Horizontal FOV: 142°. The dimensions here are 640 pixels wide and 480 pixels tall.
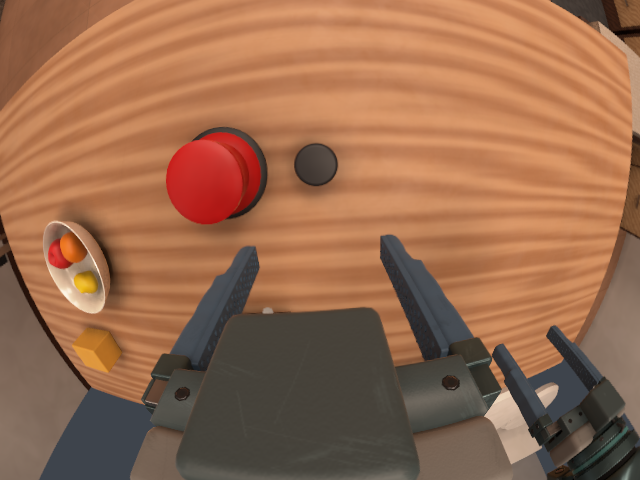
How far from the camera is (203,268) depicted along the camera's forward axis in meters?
0.33

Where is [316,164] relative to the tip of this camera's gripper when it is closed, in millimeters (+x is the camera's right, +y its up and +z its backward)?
(-2, 82, -78)

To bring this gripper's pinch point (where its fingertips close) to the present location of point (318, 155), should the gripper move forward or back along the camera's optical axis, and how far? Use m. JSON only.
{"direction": "forward", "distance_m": 0.074}

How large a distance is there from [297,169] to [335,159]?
1.52 inches

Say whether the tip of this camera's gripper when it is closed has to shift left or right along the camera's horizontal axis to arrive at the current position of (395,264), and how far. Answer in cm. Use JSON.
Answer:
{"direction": "right", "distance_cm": 4.0}

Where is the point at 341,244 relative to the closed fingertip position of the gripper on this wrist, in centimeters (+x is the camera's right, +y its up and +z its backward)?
(2.7, 0.2, -14.7)

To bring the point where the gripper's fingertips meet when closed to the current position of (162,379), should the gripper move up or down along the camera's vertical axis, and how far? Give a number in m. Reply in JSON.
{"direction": "down", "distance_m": 0.037}

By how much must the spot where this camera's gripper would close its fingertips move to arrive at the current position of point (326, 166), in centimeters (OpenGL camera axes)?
(0.7, 8.0, -7.9)

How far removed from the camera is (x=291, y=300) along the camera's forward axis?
349 mm

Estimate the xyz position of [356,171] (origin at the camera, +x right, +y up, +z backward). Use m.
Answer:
(0.041, 0.077, -0.280)

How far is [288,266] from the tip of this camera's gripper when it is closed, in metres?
0.17

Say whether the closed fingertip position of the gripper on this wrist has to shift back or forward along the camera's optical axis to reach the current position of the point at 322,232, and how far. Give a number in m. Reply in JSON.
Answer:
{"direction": "forward", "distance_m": 0.141}

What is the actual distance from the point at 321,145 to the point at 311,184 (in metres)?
0.04

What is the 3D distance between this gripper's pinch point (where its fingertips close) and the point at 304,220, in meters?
0.14

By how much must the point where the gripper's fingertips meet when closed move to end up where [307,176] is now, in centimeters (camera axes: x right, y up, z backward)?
(-1.1, 7.1, -8.3)

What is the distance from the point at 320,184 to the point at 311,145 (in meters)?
0.04

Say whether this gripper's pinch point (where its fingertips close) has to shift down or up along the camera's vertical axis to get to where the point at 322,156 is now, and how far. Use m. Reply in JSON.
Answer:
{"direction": "up", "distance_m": 0.089}

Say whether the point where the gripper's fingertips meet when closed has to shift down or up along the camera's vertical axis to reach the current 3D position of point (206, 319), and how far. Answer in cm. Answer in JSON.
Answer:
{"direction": "down", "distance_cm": 2.5}

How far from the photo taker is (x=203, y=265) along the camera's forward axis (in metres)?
0.33

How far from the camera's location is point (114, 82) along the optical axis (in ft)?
0.73
